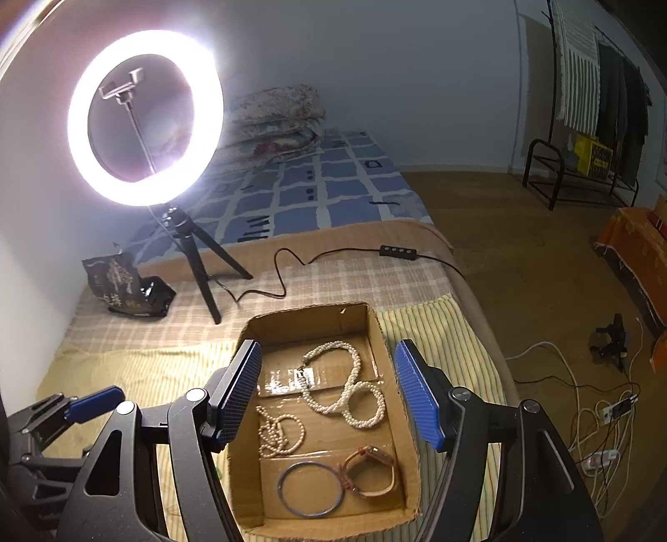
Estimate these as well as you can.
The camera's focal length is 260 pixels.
Estimate depth: the surface at (352, 490). Measure in m. Digits only.
0.190
Estimate depth: the blue checked cover at (317, 196). Measure in m. Digits only.
0.724
Estimate depth: the black tripod at (200, 267). Measure in m. Digits only.
0.384
Estimate depth: the surface at (394, 440). Measure in m. Digits only.
0.236
Estimate depth: the brown wooden floor at (521, 259). Measure in m. Digits only.
0.869
